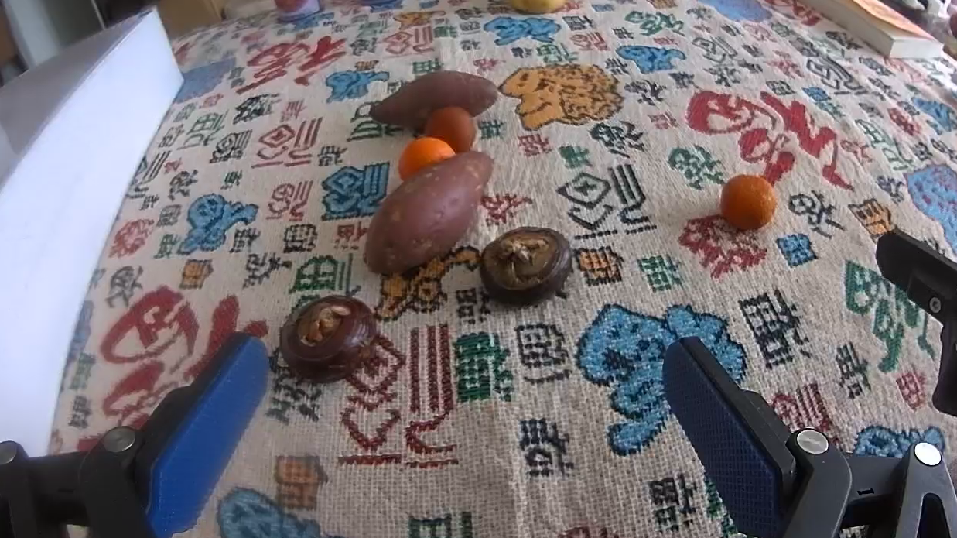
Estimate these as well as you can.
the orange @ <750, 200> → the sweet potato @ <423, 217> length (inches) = 6.6
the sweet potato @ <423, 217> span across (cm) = 3.9
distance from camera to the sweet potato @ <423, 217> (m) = 0.218
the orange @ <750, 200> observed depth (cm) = 21.5
